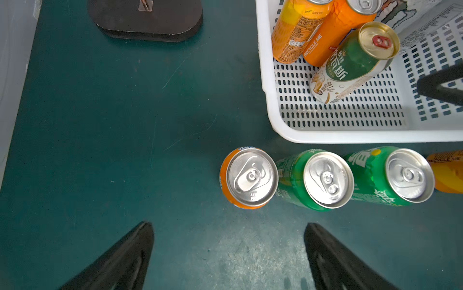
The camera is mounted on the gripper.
What distance is the white basket near (x=383, y=114) from the robot's fingertips? [inches]
15.0in.

Does the end effector need a leftward or rightward shift to align with the orange can near (x=302, y=15)?
Right.

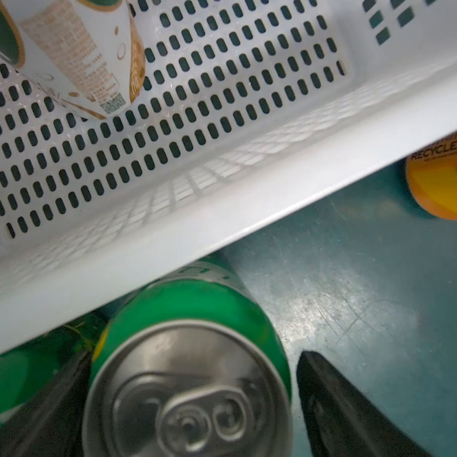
What distance is the white basket near (x=13, y=211) from the robot's fingertips? [inches]
6.1in.

